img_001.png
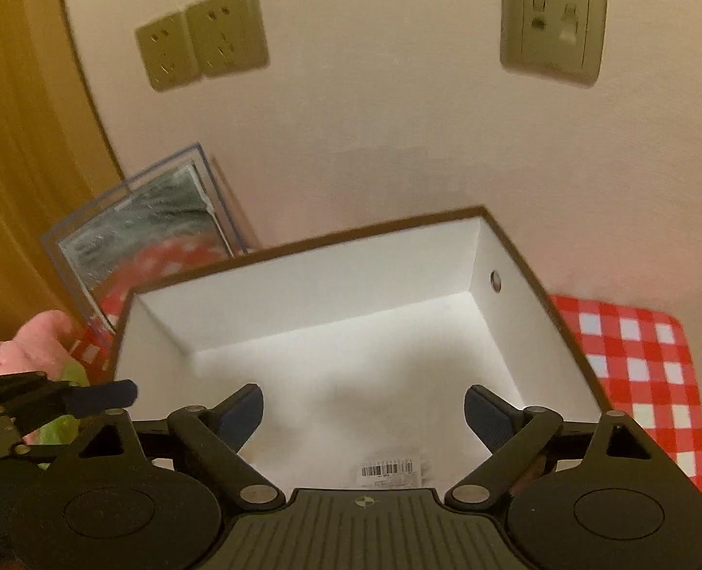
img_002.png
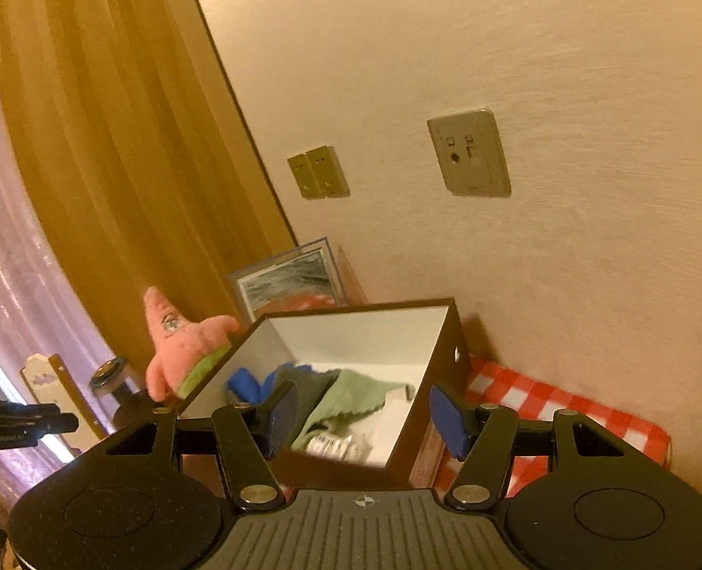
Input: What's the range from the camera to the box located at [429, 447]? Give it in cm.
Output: 32.7
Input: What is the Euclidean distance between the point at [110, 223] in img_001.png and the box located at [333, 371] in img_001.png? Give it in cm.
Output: 29.3
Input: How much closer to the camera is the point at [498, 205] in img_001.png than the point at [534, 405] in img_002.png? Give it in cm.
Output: 5.2
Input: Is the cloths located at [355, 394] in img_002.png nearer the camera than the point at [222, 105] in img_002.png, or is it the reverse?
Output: cloths located at [355, 394] in img_002.png
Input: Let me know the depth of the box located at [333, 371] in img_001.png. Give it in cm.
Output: 32.5
